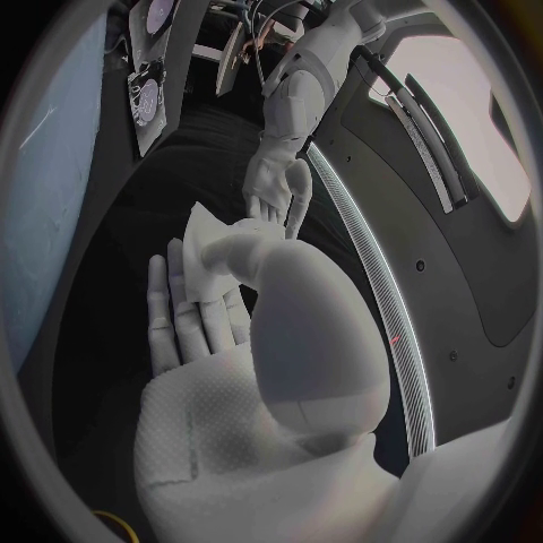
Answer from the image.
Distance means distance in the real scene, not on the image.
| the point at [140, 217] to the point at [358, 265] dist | 1.83 metres |
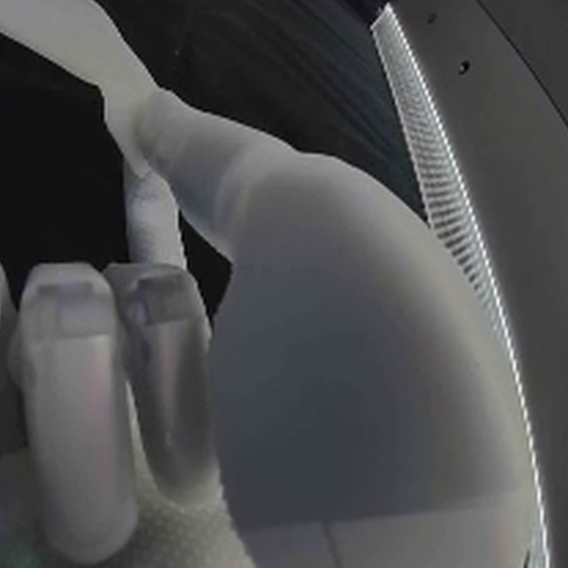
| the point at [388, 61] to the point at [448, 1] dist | 0.56 metres |
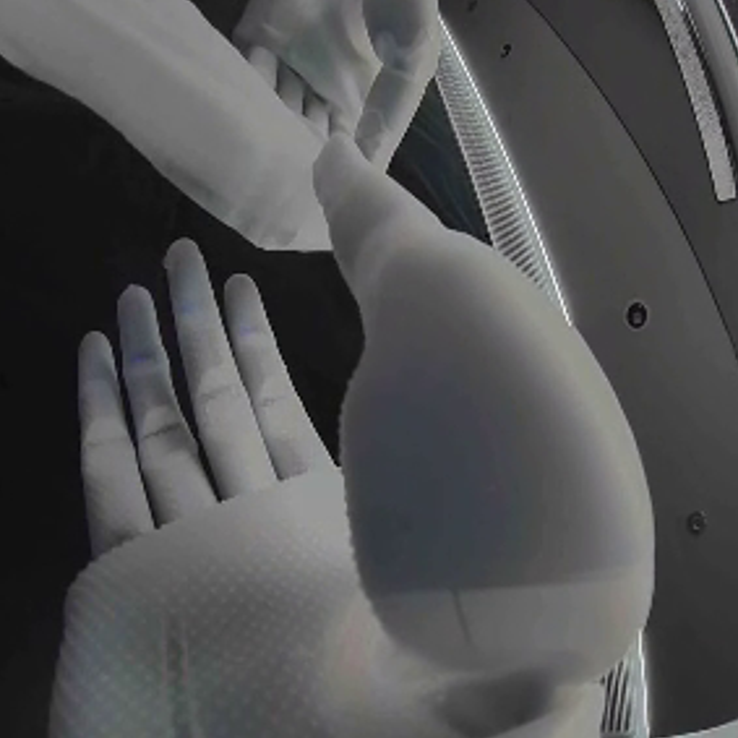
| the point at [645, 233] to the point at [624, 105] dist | 0.48 metres |
